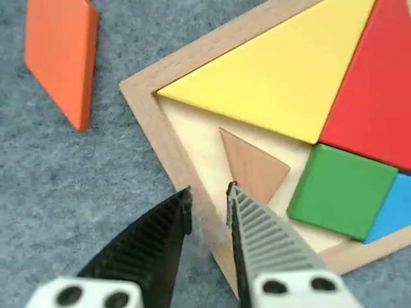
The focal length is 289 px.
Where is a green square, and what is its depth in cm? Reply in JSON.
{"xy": [340, 188], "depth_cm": 12.4}
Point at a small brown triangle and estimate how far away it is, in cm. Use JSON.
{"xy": [253, 167], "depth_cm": 12.6}
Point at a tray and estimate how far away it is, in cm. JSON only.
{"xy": [144, 109], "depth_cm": 11.9}
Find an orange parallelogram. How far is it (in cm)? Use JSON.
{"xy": [61, 51], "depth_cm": 11.4}
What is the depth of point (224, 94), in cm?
11.7
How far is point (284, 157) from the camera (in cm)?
12.9
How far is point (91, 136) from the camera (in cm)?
13.2
